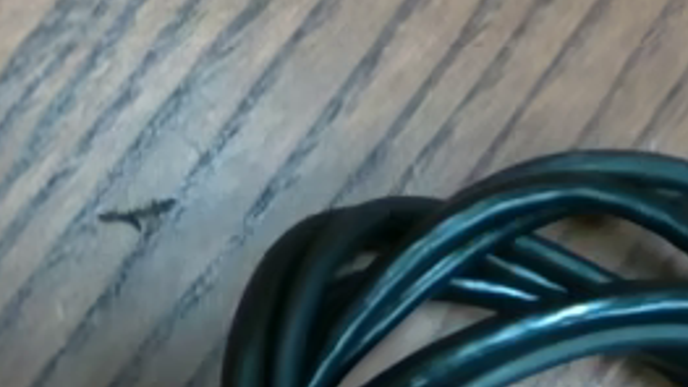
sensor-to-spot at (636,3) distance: 5.4 inches
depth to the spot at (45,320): 4.4 inches
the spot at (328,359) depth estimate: 4.0 inches
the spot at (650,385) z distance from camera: 4.9 inches
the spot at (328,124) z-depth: 4.9 inches
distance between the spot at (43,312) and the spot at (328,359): 1.6 inches
